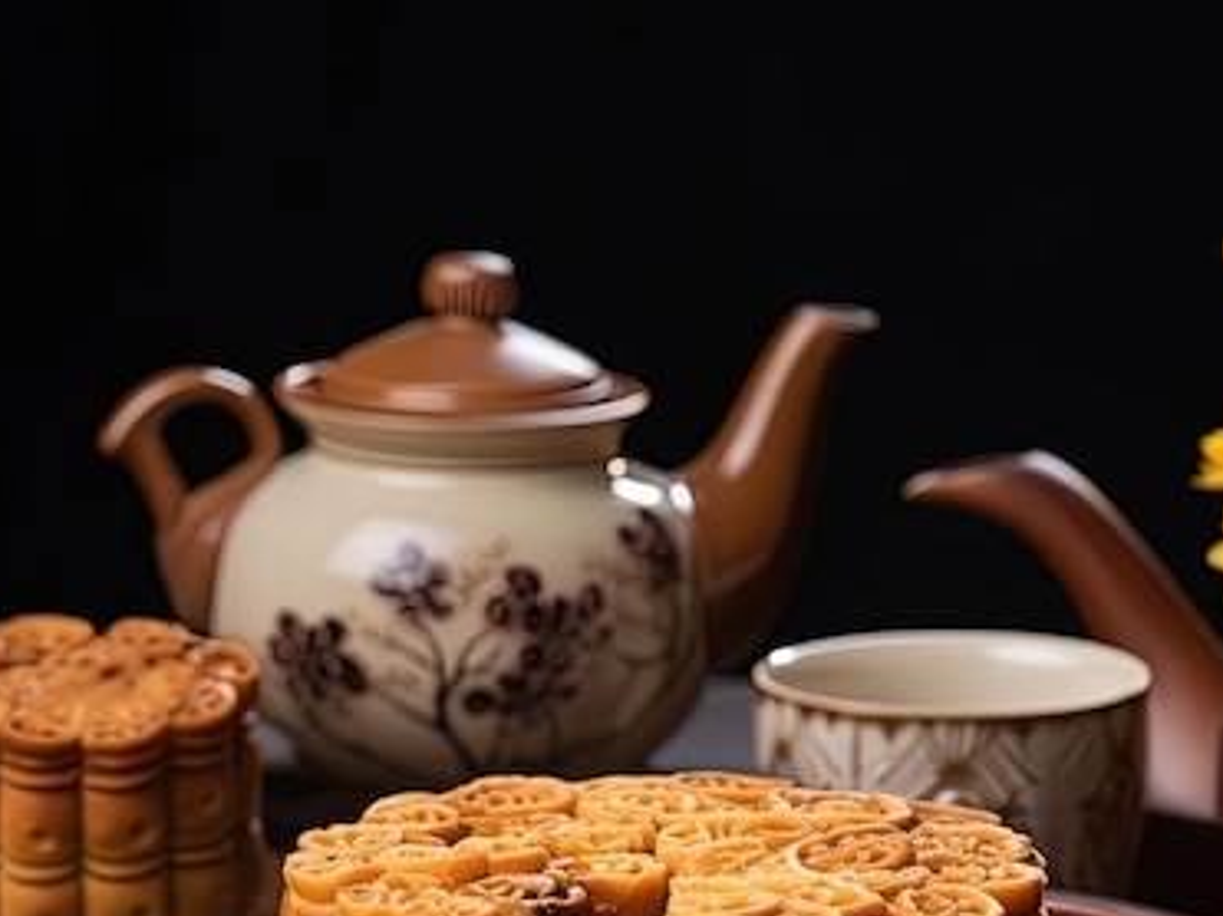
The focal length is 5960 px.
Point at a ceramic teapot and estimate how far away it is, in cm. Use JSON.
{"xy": [482, 535], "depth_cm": 147.8}
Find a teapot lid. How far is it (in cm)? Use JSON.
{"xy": [466, 357], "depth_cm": 150.1}
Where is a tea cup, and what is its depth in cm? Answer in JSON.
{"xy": [974, 733], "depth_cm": 138.4}
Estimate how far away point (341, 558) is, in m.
1.486
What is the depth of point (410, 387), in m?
1.490
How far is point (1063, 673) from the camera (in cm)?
146.3
